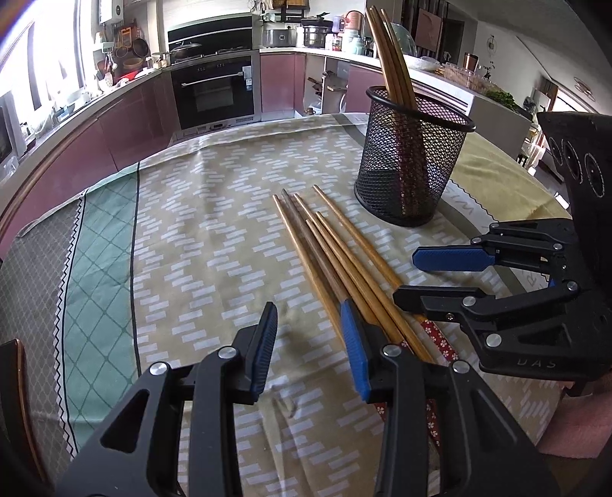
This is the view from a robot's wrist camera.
From the viewpoint of this photo, the spot at pixel <360, 379> is 7 cm away.
From the viewpoint of this photo, the spot at pixel <285, 403> is 10 cm away.
From the viewpoint of this photo, the spot at pixel <445, 357> is 11 cm away.
From the viewpoint of this photo, the spot at pixel <426, 100> is 16 cm away.
From the viewpoint of this photo, the spot at pixel <235, 164> is 23 cm away.
From the viewpoint of this photo, the spot at pixel <418, 307> is 12 cm away.
As the crow flies, the spot at pixel <426, 100> to the spot at pixel <235, 164> is 20 cm.
